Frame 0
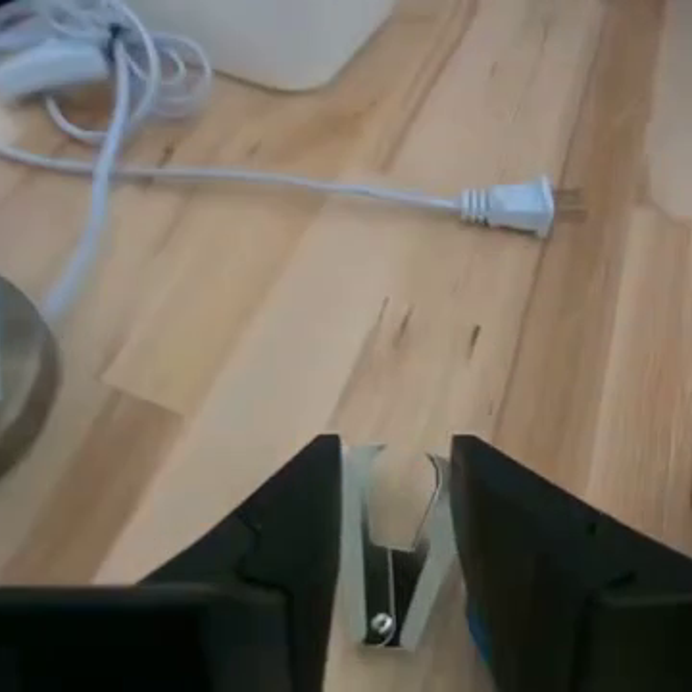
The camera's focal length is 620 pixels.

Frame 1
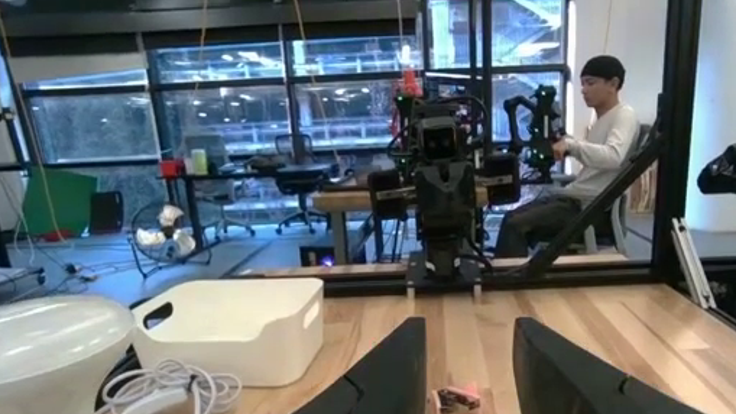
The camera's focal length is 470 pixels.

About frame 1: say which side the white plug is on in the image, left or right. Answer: left
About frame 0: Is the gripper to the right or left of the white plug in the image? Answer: right
